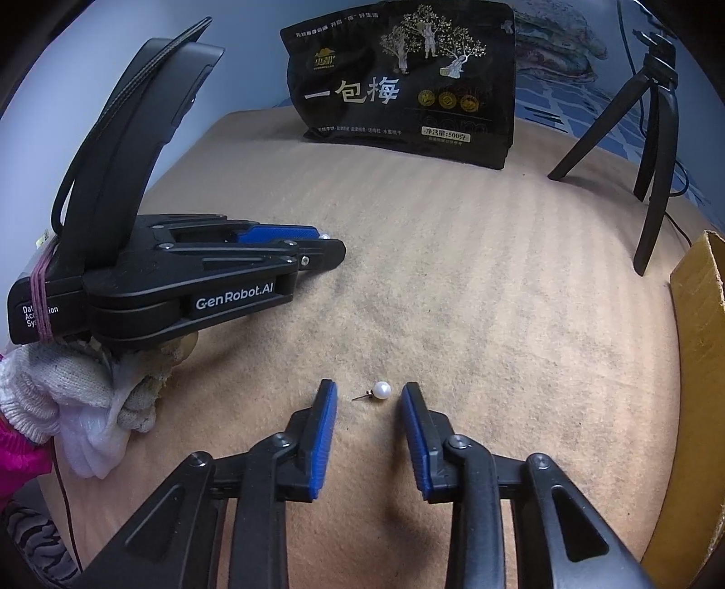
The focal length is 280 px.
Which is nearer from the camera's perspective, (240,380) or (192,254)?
(192,254)

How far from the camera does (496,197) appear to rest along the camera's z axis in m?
0.188

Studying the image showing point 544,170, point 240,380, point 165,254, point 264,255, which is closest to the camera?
point 165,254

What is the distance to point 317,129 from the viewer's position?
0.899ft

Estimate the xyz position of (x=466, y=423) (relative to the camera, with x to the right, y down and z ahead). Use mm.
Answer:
(46, 50, 115)

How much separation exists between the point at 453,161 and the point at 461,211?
7.8 cm

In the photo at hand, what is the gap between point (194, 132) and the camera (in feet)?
1.243

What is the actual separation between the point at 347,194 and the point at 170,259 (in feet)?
0.532

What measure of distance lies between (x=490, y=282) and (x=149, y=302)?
16.3cm

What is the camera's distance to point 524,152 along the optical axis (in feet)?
0.724

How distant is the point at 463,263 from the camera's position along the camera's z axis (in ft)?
0.524

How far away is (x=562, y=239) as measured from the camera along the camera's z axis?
159mm

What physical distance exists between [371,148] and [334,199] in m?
0.092

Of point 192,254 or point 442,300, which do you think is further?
point 442,300

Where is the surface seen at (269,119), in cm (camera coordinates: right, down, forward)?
(-16.1, -32.9, 36.5)

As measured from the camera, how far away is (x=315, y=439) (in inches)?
3.13

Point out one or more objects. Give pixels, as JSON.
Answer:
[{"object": "white glove", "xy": [91, 390]}]

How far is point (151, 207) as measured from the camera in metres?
0.298
